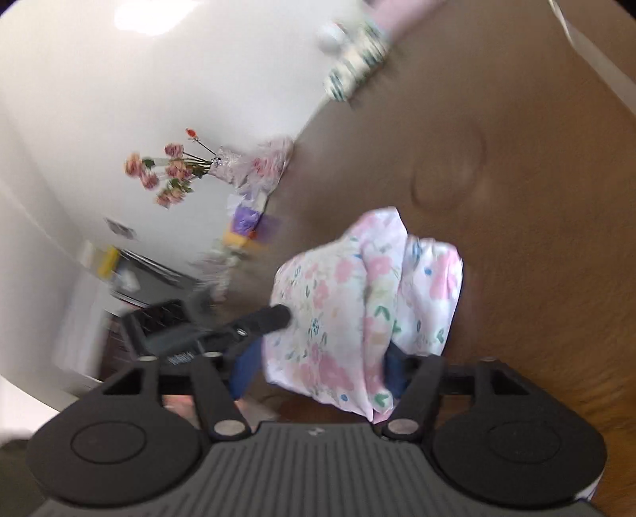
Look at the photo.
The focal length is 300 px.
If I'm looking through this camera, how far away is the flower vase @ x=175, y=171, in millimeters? 995
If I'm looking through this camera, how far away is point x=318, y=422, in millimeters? 221
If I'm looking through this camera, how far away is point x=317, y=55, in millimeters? 670
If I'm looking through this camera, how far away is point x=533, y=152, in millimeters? 138
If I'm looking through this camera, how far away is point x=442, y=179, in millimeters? 213
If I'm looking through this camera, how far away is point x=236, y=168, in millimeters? 1060
